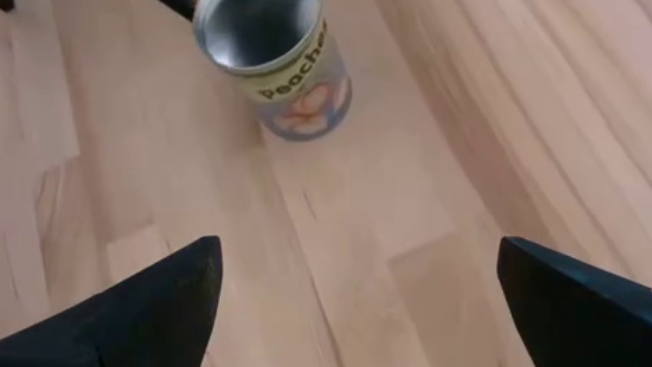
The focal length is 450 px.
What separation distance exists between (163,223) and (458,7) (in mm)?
254

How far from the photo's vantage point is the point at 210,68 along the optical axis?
0.341 meters

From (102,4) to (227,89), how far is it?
0.515ft

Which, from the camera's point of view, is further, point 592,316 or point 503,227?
point 503,227

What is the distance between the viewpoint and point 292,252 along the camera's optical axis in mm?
288

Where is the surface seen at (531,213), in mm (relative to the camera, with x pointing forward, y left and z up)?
(264, -121, -17)

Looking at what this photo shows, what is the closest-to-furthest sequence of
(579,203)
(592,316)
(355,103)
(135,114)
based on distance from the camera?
1. (592,316)
2. (579,203)
3. (355,103)
4. (135,114)

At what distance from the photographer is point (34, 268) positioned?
1.075ft

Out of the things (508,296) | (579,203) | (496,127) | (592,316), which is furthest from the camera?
(496,127)

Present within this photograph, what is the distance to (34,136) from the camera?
0.361 m

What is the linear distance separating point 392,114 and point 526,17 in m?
0.111

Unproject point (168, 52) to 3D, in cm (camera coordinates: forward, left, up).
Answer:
(35.4, 12.5, 10.4)

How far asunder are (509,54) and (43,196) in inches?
13.91

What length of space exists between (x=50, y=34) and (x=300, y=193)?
0.915 ft

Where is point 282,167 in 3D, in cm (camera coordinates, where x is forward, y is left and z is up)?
(30.6, 2.9, 1.1)

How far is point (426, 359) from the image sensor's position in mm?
255

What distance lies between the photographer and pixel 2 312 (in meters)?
0.324

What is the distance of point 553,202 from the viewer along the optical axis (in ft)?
0.863

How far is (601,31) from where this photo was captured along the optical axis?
28.4 centimetres

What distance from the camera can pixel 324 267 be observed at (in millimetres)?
281

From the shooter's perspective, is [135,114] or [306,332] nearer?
[306,332]

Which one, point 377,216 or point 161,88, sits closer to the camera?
point 377,216

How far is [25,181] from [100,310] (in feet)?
1.143
